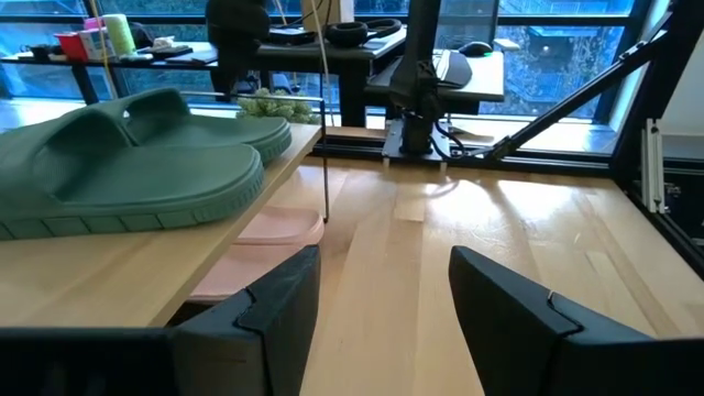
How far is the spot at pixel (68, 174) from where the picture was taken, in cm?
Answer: 27.5
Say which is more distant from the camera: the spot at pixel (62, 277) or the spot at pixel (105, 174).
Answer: spot at pixel (105, 174)
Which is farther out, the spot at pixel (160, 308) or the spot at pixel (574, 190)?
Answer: spot at pixel (574, 190)
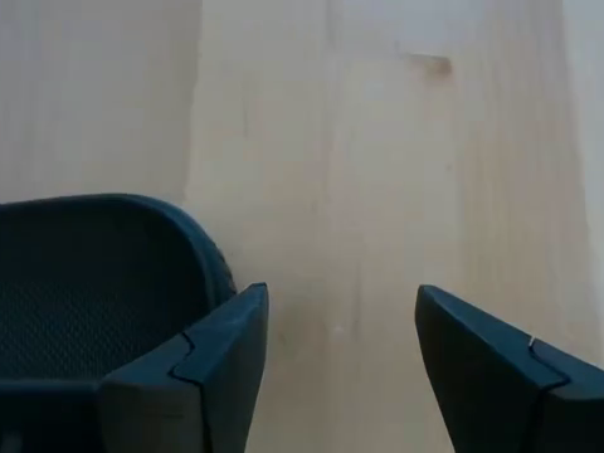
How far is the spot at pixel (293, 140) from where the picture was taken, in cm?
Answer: 14.4
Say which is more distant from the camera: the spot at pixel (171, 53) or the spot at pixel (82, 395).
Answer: spot at pixel (171, 53)
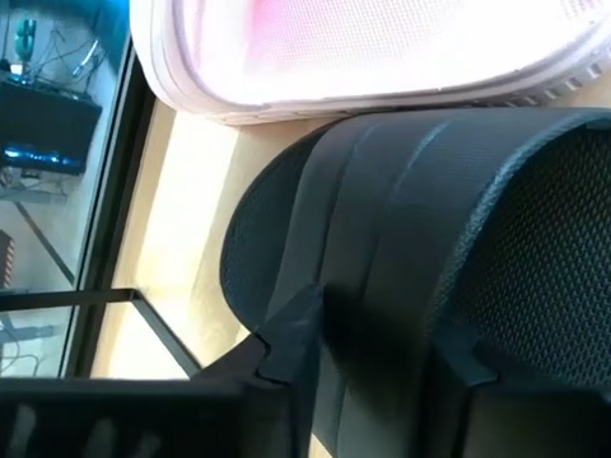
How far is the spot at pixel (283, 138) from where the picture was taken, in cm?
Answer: 19.6
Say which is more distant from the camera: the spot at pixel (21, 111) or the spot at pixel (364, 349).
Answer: spot at pixel (21, 111)
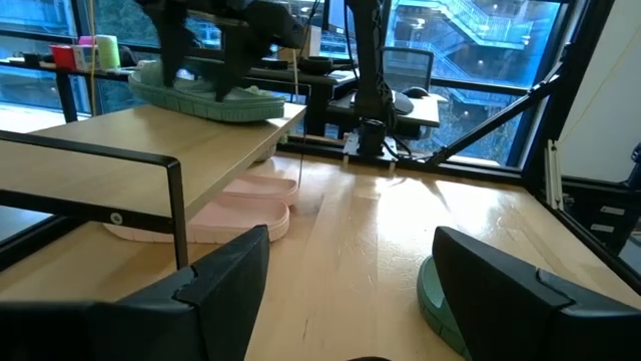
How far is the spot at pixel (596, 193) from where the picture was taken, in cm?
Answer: 74.7
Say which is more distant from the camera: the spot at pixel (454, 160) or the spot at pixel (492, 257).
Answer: spot at pixel (454, 160)
